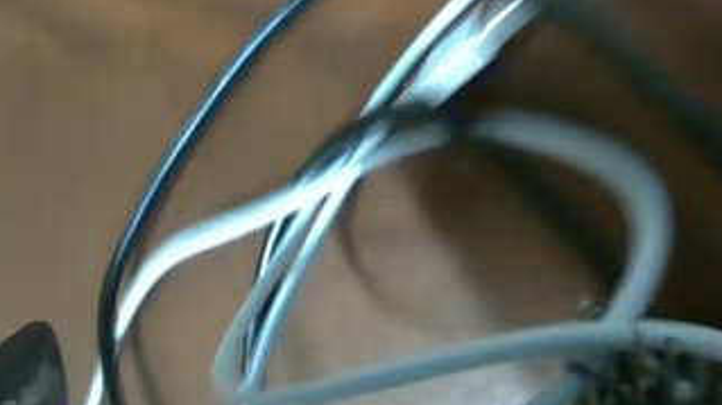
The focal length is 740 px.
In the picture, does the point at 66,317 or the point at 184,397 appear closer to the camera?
the point at 184,397

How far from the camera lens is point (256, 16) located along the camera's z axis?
0.169 m

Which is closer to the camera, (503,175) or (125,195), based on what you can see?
(503,175)

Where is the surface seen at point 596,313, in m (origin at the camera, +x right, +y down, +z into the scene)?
(0.039, 0.018, 0.130)

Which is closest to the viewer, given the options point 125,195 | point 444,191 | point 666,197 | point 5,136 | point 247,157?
point 666,197

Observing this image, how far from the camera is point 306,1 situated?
0.162m

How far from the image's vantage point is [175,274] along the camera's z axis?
0.594 ft

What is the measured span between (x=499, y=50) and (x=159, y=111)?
91 mm

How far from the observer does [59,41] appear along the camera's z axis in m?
0.209

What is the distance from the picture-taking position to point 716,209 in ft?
0.394

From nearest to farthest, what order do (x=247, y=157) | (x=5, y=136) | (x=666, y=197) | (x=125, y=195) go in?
(x=666, y=197)
(x=247, y=157)
(x=125, y=195)
(x=5, y=136)

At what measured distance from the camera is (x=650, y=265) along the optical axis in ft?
0.410

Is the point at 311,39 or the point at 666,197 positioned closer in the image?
the point at 666,197

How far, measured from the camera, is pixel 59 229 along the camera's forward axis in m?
0.206

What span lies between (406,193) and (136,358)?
8.7 cm

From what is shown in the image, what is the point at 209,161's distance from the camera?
17.6cm

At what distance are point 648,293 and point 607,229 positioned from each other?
0.012 metres

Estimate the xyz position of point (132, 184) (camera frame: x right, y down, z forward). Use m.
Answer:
(-0.061, -0.005, 0.191)

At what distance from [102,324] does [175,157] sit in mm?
51

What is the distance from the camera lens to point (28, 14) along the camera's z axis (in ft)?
0.716

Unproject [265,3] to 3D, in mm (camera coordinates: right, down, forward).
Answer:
(-23, -47, 168)

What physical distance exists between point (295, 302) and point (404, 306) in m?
0.026

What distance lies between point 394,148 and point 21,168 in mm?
129
